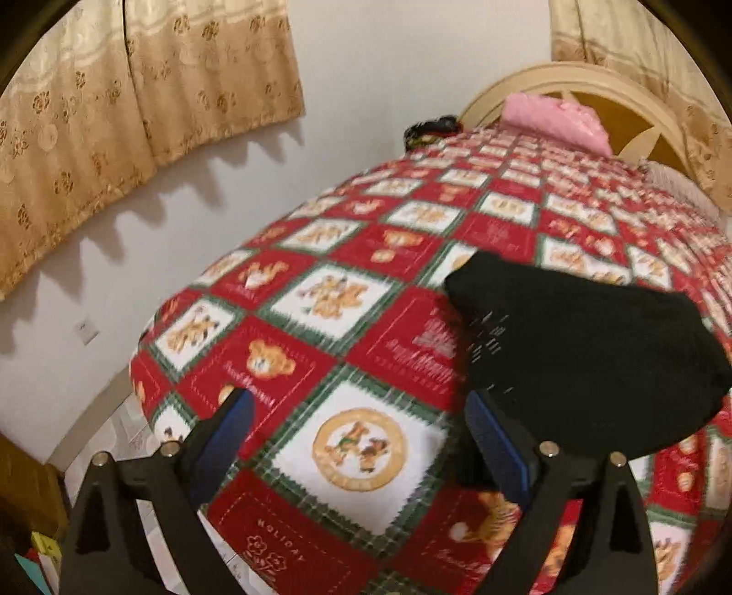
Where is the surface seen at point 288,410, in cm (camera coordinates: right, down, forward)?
(-4.1, 5.8, 15.5)

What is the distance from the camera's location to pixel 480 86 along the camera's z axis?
1.054 metres

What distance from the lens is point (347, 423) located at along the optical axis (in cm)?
14.7

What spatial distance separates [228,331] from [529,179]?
0.550 meters

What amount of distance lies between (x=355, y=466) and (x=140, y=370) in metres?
0.206

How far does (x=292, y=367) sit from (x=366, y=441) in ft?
0.227

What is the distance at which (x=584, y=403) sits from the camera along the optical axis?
108 millimetres

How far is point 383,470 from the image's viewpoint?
4.95 inches

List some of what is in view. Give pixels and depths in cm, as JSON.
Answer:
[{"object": "pink pillow", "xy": [554, 115], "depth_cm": 73.1}]

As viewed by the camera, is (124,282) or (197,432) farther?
(124,282)

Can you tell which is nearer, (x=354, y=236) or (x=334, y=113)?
(x=354, y=236)

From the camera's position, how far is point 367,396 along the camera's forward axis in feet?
0.516

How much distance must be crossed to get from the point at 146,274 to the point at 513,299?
39.95 inches

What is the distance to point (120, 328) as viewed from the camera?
0.716m

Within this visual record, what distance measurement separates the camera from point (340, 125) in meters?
1.170

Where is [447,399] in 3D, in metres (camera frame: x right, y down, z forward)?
(0.051, 0.050, 0.149)

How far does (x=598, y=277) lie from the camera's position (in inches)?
8.29

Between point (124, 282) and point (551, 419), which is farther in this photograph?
point (124, 282)
